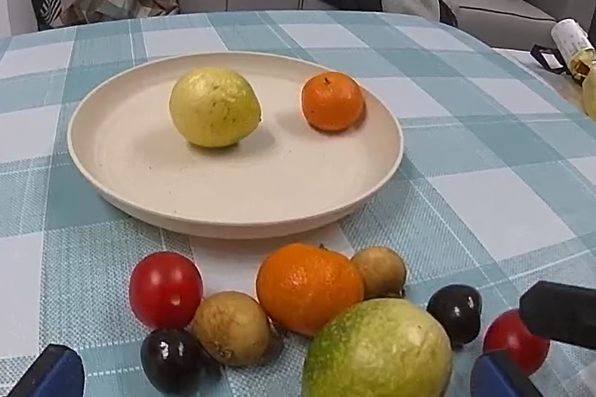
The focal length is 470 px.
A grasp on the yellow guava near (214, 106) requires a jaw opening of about 48 mm.
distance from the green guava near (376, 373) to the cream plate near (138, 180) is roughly 173 mm
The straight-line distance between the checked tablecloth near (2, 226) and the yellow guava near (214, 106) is 132 mm.
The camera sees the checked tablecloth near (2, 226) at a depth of 217 mm.
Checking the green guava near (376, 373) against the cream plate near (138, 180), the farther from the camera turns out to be the cream plate.
